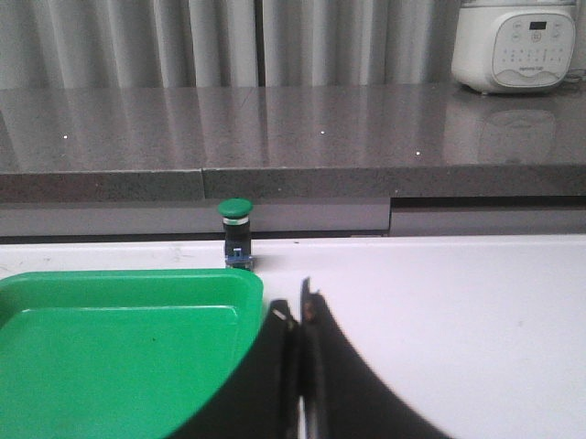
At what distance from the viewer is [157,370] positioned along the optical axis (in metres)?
0.360

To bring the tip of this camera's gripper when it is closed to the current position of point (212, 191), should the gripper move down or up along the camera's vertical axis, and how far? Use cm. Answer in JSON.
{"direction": "up", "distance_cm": 5.3}

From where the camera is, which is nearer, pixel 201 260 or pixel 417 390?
pixel 417 390

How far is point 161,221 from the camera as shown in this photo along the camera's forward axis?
1.865ft

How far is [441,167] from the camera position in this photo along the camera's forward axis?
1.700 ft

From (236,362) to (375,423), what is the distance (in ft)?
0.980

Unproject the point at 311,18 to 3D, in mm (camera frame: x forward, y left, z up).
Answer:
(1050, -49, 441)

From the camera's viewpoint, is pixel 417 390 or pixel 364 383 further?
pixel 417 390

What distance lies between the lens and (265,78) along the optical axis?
1.100m

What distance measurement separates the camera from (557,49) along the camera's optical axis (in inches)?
32.71

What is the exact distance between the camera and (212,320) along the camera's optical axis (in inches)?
16.49

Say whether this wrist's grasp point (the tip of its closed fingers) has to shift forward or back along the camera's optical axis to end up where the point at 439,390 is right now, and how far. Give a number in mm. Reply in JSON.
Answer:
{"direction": "forward", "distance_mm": 222}

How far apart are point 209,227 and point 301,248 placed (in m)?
0.122

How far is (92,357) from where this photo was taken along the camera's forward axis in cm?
37.6

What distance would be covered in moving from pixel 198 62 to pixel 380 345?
0.820 m

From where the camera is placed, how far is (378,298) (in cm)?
44.7

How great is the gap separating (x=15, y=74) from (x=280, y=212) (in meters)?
0.820

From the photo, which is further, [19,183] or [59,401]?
[19,183]

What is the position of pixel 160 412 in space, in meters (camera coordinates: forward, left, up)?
(0.324, 0.092, -0.145)

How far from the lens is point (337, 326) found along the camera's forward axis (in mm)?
95

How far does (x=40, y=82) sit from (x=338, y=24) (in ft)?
2.295

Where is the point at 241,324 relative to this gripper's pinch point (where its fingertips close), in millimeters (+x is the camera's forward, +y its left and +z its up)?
(273, 45, -68)

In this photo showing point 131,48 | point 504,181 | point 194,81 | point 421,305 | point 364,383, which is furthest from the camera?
point 194,81

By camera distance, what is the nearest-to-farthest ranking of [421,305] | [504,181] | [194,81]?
[421,305], [504,181], [194,81]

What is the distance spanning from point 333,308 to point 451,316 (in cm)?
10.8

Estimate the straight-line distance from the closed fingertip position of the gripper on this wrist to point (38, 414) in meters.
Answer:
0.298

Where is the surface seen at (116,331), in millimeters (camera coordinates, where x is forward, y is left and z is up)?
(406, 155, -110)
